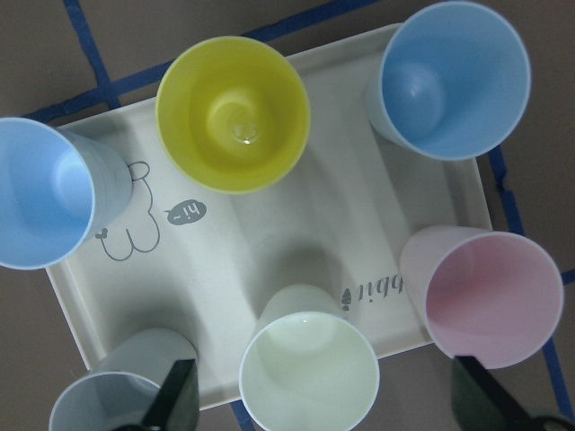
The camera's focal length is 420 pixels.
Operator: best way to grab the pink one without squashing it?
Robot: Grip the rim lightly, one finger inside.
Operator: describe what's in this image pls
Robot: Several colored cups sit on and around a white tray with a cartoon rabbit drawing, on a dark surface with blue lines, with dark gripper tips at the bottom edge.
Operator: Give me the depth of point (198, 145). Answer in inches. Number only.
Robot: 10.0
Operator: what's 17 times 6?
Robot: 102
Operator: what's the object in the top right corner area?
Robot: It's a blue plastic cup.
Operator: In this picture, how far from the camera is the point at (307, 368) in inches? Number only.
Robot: 11.7
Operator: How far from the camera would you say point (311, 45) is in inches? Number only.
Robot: 11.0
